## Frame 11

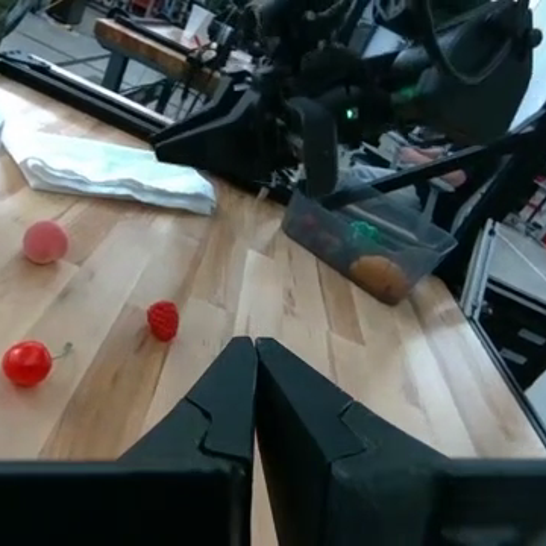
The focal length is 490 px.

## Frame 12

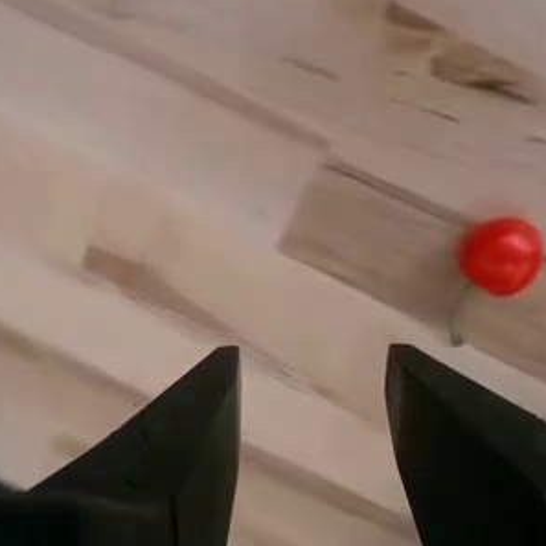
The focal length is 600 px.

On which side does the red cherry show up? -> right
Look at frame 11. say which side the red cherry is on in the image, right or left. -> left
